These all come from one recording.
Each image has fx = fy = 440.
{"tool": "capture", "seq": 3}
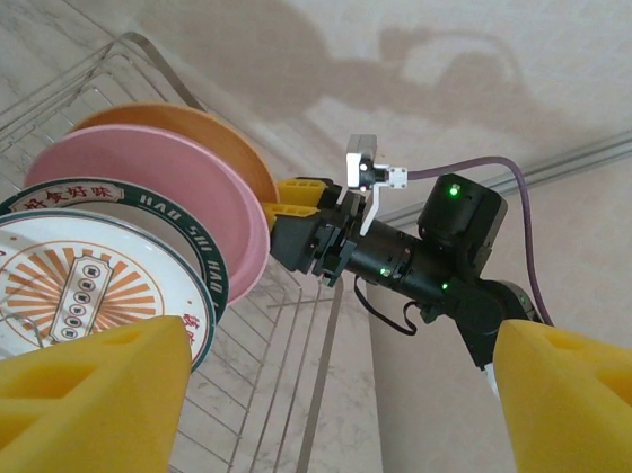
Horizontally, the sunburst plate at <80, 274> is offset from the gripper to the left.
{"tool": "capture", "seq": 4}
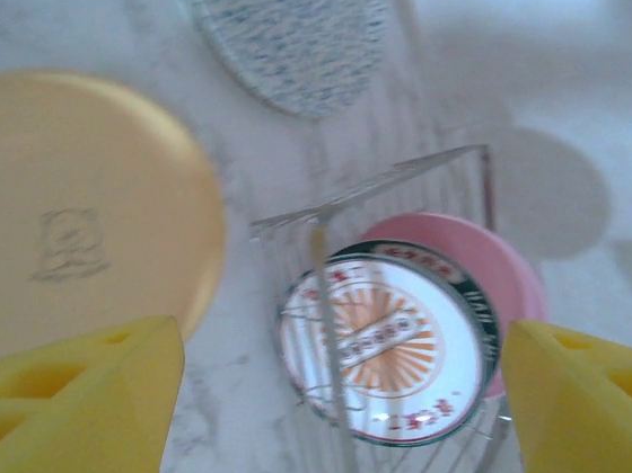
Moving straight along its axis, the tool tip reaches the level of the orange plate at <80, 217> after 166 mm.
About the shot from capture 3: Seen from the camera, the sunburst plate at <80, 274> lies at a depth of 308 mm.
